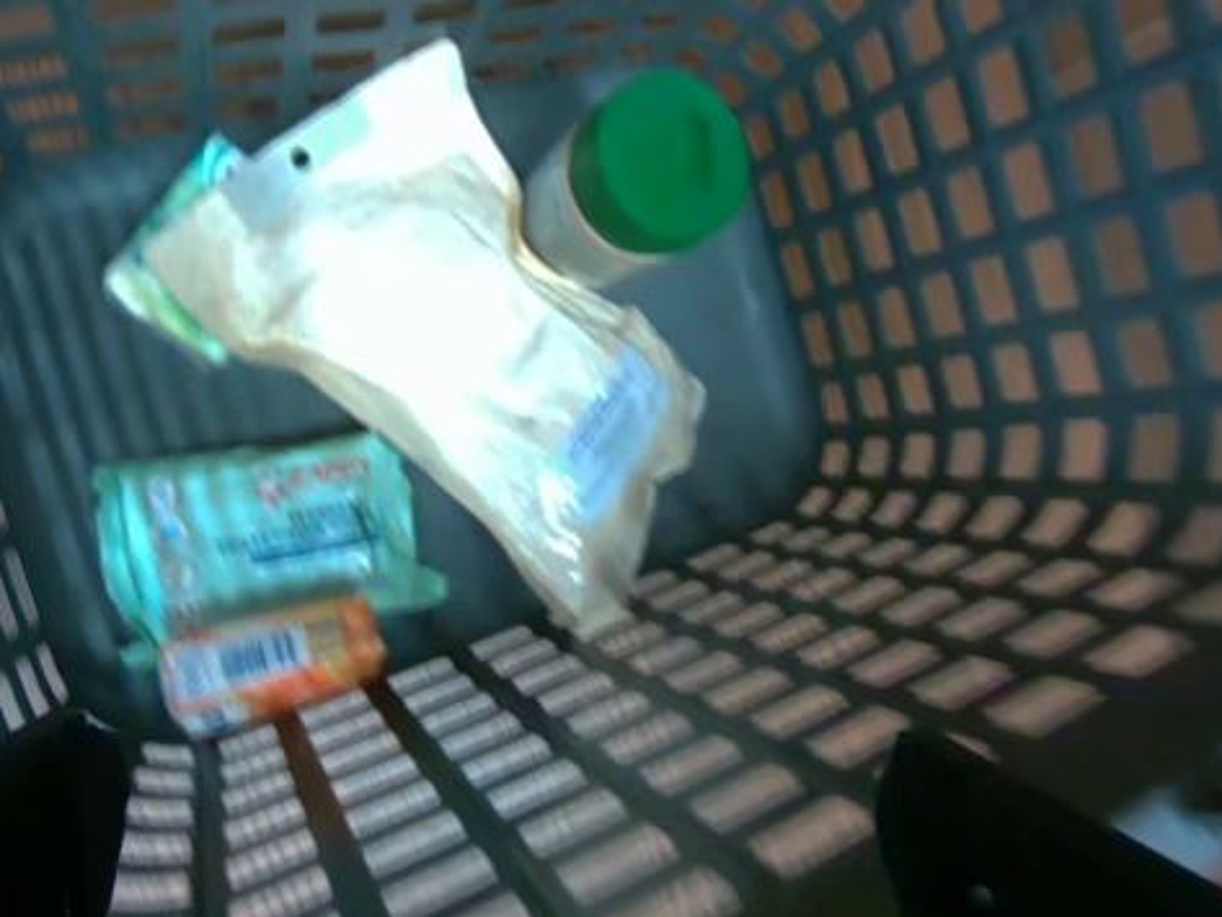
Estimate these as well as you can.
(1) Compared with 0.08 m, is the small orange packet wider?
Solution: No
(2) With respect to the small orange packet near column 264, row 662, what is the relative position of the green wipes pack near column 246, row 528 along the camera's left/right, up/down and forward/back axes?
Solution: Left by 0.016 m, then up by 0.044 m, then forward by 0.032 m
